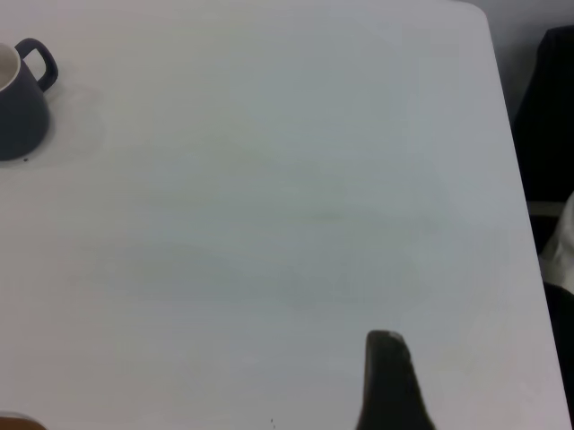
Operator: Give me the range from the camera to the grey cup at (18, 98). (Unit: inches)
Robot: about 19.5 inches
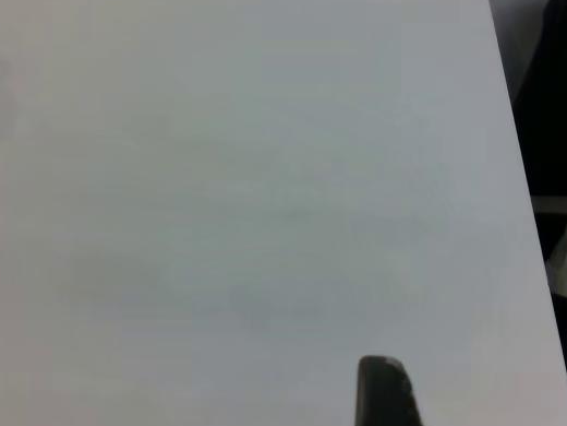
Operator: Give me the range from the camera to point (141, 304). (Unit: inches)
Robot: about 19.1 inches
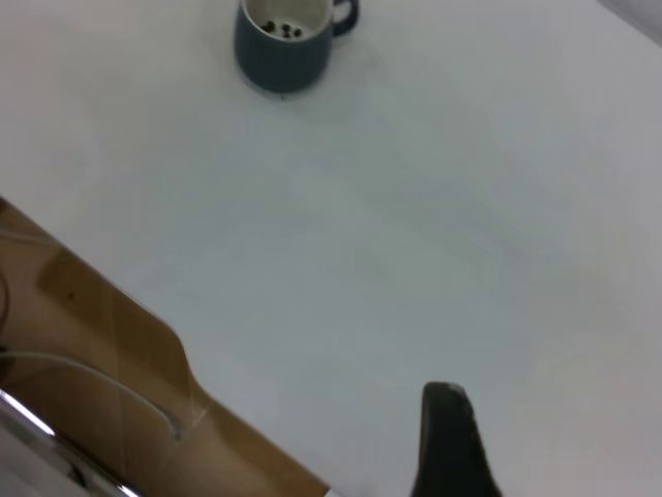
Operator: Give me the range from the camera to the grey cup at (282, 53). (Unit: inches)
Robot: about 21.6 inches
